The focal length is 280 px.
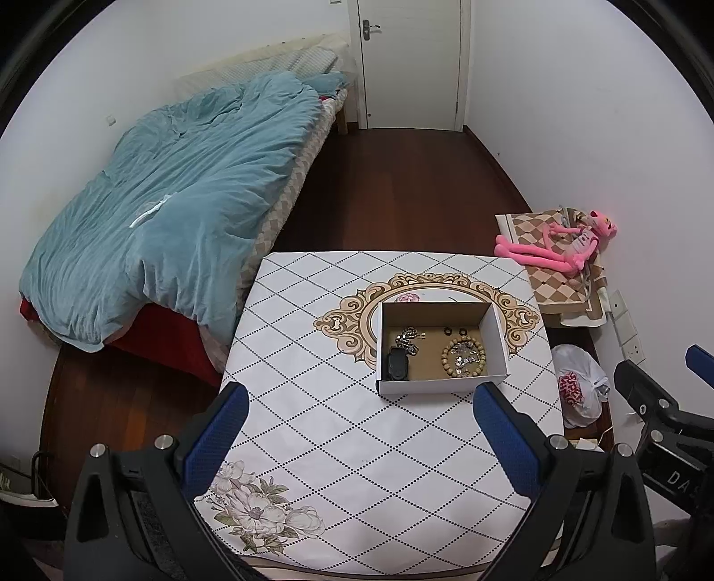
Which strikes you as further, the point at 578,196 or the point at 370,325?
the point at 578,196

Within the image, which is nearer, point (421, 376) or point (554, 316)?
point (421, 376)

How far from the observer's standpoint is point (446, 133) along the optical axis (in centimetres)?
200.7

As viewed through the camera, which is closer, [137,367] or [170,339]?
[170,339]

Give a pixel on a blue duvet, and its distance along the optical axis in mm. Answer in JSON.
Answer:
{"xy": [179, 201], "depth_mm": 444}

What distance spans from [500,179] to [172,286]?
1.84 m

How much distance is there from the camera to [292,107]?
0.92 m

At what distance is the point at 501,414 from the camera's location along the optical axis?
86 millimetres

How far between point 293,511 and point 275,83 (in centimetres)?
180.8

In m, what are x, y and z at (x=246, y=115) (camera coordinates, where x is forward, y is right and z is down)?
(0.995, -0.531, -0.891)

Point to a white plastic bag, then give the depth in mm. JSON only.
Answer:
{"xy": [578, 385], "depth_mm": 582}

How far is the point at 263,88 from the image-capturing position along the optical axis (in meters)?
1.19

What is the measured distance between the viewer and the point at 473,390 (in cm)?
37.6

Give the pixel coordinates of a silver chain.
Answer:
(407,341)

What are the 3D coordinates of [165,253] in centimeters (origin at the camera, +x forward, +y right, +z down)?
(39.2, -34.3, -9.0)

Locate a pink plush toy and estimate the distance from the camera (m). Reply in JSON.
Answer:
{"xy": [558, 250], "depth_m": 0.815}

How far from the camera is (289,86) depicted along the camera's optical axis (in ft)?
3.63

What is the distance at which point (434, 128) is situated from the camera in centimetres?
201.4

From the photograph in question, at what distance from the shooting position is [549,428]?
32.4 cm

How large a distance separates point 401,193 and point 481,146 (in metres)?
0.96

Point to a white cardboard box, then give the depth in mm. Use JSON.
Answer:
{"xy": [498, 333], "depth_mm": 359}

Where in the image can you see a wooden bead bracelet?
[446, 358]

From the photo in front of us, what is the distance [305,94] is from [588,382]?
5.549 ft
